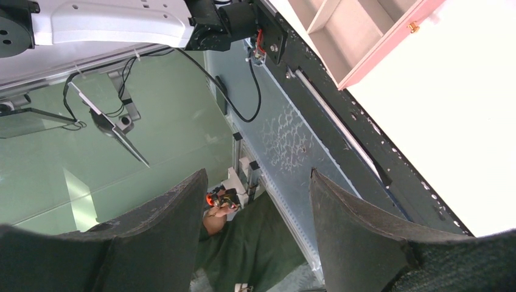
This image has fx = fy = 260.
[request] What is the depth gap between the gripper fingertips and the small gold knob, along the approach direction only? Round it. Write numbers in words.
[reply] six inches
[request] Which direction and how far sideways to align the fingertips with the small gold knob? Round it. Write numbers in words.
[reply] right five inches
